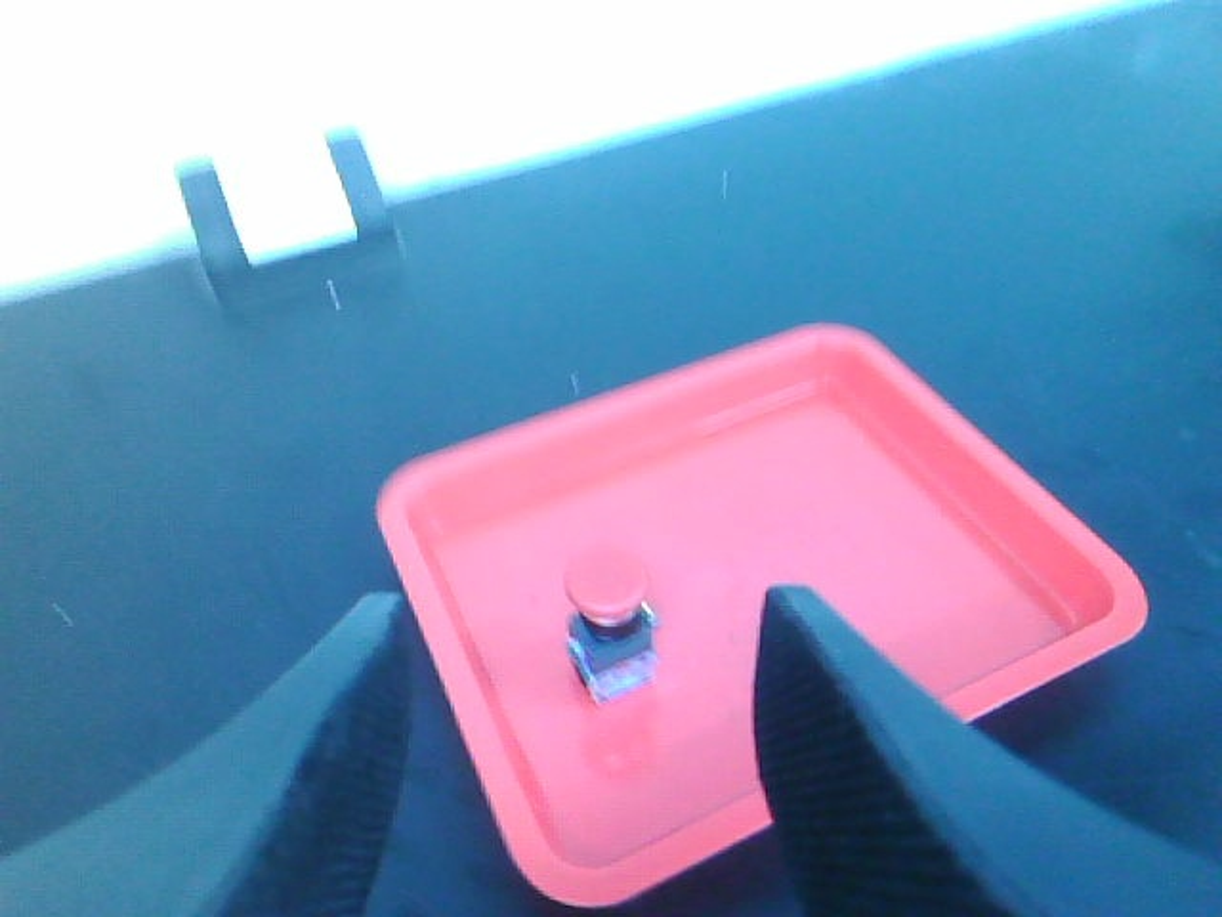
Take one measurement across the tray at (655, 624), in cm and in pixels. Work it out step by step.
True span ~ 32.3 cm
Endpoints: (453, 706), (1027, 476)
Span in the image = sqrt((1027 - 453)**2 + (706 - 476)**2) = 618 px
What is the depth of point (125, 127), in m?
0.714
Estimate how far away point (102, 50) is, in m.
0.677
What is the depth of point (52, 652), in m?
0.501
